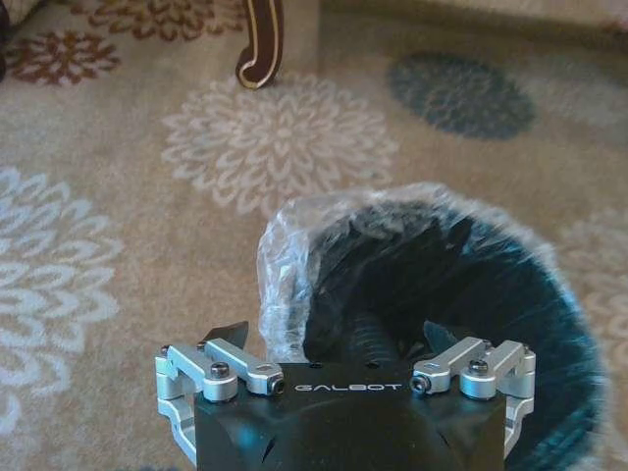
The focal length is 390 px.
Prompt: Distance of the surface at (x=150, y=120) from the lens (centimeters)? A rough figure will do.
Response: 73 cm

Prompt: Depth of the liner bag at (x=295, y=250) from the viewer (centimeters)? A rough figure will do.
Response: 25 cm

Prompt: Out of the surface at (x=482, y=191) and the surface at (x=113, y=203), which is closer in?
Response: the surface at (x=113, y=203)

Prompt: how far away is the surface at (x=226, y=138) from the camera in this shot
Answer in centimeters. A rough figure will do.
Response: 73 cm

